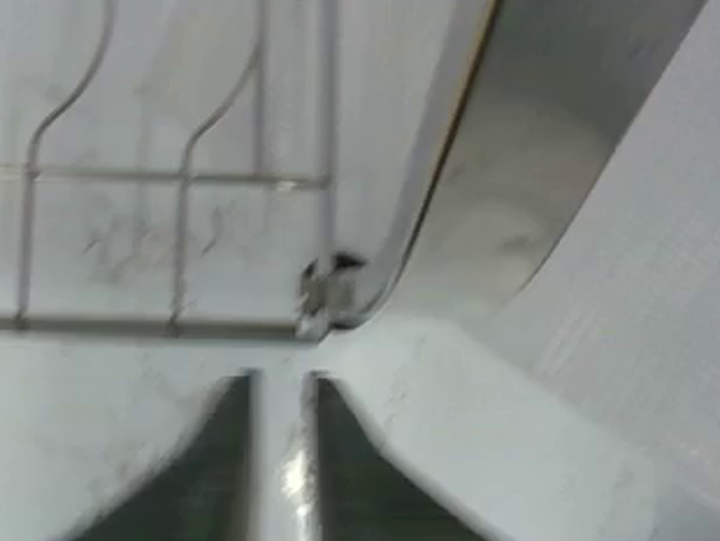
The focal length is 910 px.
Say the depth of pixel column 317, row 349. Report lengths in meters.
Roughly 0.275 meters.
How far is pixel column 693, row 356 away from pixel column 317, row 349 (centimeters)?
Roughly 11.8 centimeters.
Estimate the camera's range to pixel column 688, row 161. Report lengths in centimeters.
Roughly 29.1 centimeters.
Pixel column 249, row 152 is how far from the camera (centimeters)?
Roughly 27.1 centimeters.
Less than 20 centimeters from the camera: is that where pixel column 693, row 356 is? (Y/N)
N.
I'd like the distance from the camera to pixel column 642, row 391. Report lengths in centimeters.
Roughly 28.9 centimeters.
